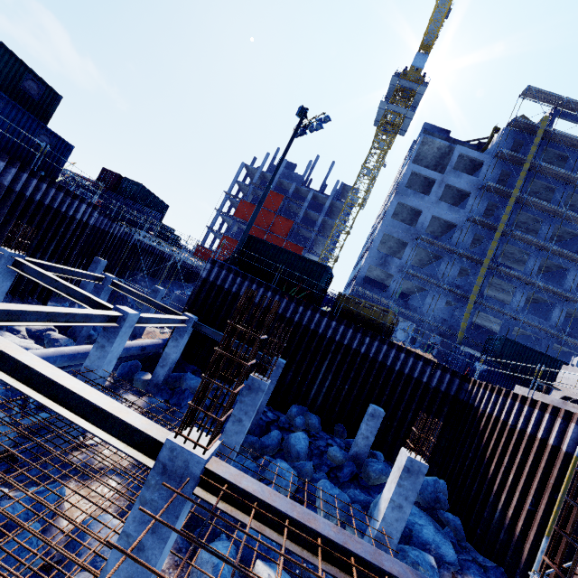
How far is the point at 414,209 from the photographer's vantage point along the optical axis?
111ft

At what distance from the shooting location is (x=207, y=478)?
396 centimetres

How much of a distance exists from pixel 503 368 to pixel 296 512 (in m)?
28.5

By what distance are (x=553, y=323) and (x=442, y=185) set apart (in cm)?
1830

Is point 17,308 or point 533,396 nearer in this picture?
point 17,308

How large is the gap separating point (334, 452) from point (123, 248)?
83.2 feet

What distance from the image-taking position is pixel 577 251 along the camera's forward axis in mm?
30359

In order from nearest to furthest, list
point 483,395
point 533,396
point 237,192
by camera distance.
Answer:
point 533,396, point 483,395, point 237,192

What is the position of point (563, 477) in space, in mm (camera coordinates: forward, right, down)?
(8703, 8254, 5671)

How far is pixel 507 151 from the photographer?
3061 cm

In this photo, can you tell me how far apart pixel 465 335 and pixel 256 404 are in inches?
1147

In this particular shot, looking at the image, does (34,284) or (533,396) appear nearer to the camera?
(533,396)

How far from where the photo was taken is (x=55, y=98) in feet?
58.6

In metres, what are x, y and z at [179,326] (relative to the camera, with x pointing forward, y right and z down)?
(14.28, -5.42, 1.85)

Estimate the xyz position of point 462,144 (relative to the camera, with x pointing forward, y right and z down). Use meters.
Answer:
(37.41, 22.50, -18.64)

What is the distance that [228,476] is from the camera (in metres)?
3.87

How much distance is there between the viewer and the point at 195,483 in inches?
146

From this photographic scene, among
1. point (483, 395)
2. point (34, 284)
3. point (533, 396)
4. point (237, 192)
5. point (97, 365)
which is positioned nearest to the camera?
point (97, 365)

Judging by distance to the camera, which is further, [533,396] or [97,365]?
[533,396]

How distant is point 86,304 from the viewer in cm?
979

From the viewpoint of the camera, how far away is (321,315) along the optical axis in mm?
16281

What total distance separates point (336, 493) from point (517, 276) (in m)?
30.5

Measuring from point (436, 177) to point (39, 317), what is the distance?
36.8 m
